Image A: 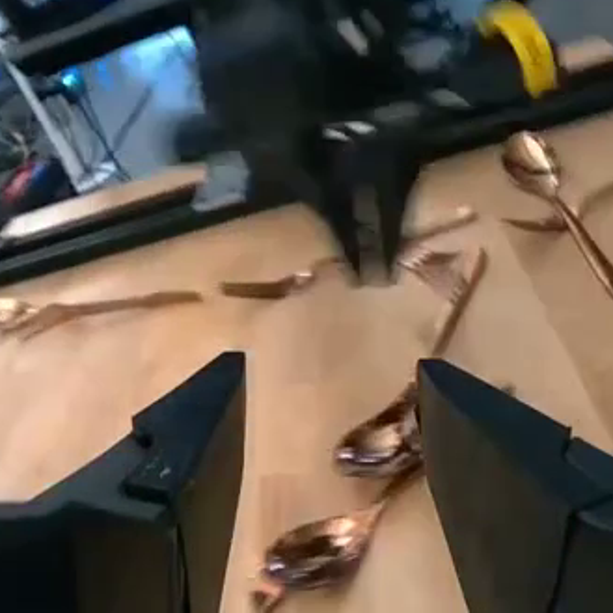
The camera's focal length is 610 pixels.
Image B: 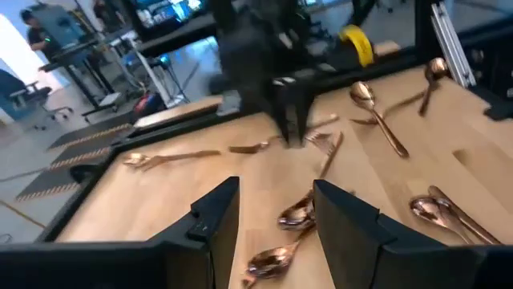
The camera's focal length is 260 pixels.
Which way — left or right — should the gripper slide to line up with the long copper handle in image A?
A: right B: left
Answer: A
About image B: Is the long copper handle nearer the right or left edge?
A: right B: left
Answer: A
